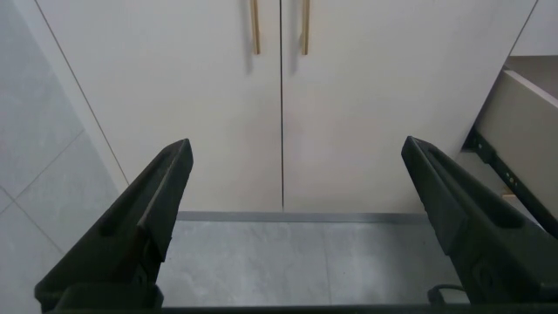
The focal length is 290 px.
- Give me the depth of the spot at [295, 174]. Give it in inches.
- The spot at [295, 174] sits about 24.3 in away.
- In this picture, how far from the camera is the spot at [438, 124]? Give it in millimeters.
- I'd say 516 mm.
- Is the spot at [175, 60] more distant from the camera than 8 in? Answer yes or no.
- Yes.
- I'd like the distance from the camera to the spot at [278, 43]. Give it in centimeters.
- Estimated at 43.2 cm.
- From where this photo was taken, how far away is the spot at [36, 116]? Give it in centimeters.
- It's roughly 44.4 cm from the lens.
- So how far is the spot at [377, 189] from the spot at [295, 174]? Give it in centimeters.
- About 19.4 cm.
